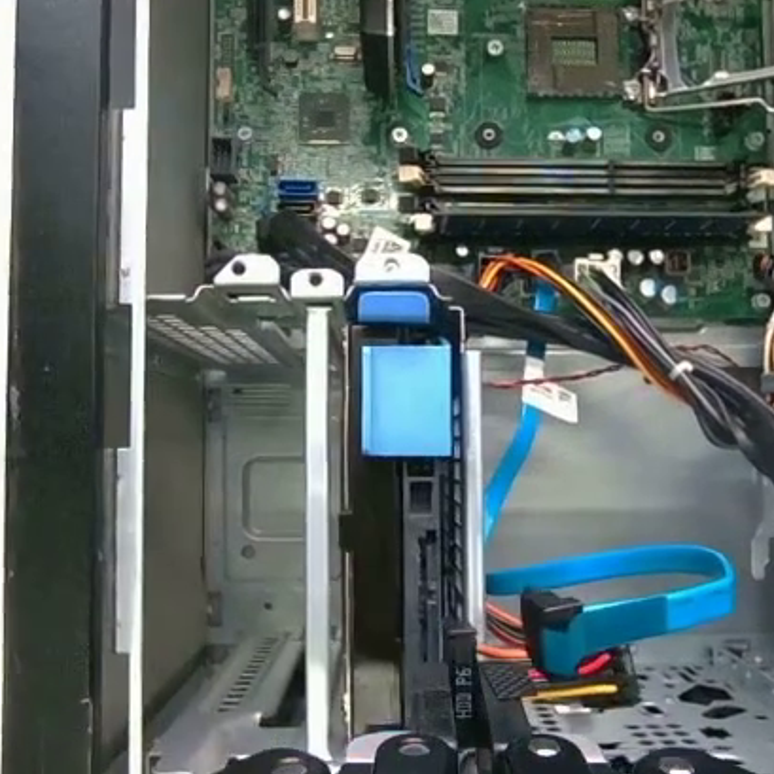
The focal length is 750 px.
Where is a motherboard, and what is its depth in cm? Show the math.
Pixel: (436, 97)
Edges: (212, 134), (767, 134)
Span in pixels = 767 - 212 = 555 px
True span ≈ 24.2 cm
Depth = focal length × true span / span in pixels = 750 × 24.2 / 555 = 32.7 cm
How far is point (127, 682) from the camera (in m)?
0.164
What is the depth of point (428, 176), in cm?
31.1
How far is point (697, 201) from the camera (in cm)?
32.4
